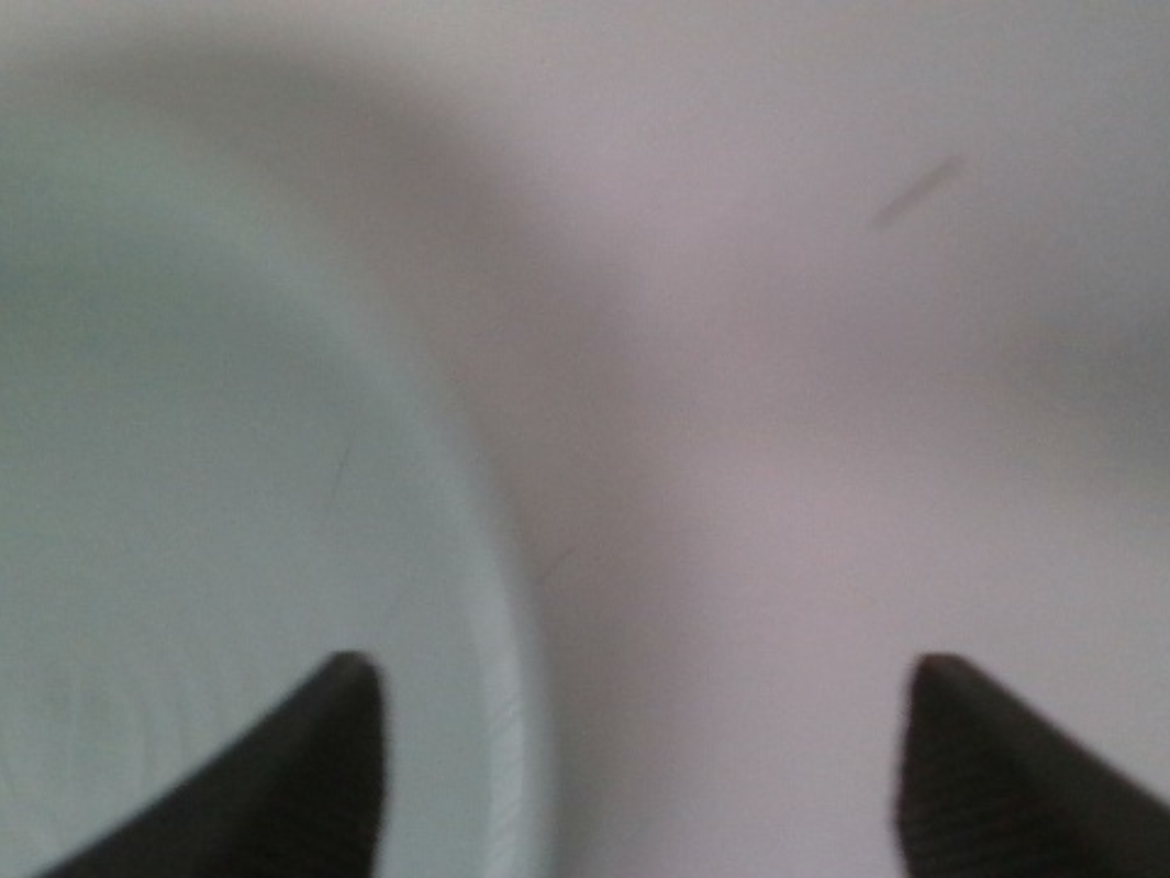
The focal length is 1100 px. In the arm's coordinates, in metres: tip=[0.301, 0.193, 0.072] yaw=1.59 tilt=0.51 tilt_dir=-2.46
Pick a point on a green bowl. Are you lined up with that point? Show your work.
Green bowl: at (93, 488)
Spot straight below the gripper: (754, 648)
Offset right in the picture ≈ -0.120 m
Offset up in the picture ≈ 0.024 m
Picture right, in the arm's axes = (cos(yaw), sin(yaw)) = (cos(1.59), sin(1.59)) = (-0.019, 1.000)
Picture up, in the arm's axes = (-sin(yaw), cos(yaw)) = (-1.000, -0.019)
Move = offset right · picture right + offset up · picture up = -0.120 · (-0.019, 1.000) + 0.024 · (-1.000, -0.019) = (-0.022, -0.120) m
New position = tip + move = (0.301, 0.193) + (-0.022, -0.120) = (0.279, 0.073) m
Distance to move = √((-0.022)² + (-0.120)²) = 0.122 m
Lined up (within 0.02 m)? 0.122 ≥ 0.02, so no
